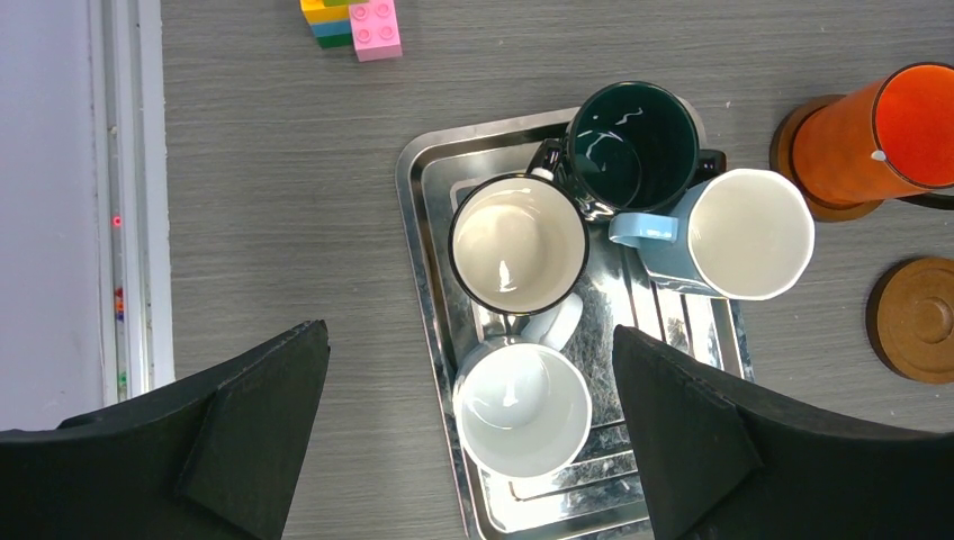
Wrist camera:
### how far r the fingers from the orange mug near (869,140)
Close to 35 centimeters.

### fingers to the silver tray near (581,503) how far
The fingertips are 32 centimeters from the silver tray near (581,503).

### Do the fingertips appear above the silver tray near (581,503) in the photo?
Yes.

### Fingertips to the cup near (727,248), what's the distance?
25 centimeters in a straight line.

